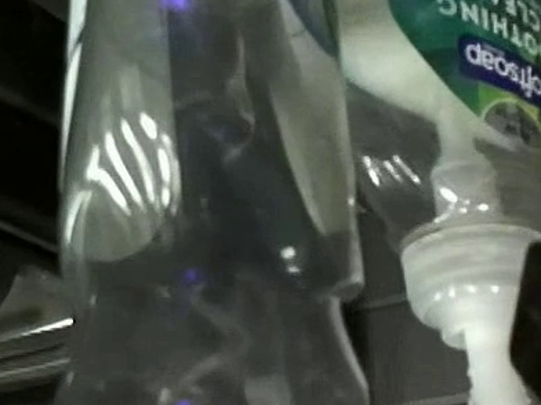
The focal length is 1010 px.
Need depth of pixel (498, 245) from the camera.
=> about 0.236 meters
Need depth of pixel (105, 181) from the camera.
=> about 0.182 meters
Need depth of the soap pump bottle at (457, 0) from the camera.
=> about 0.247 meters
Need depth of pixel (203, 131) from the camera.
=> about 0.183 meters
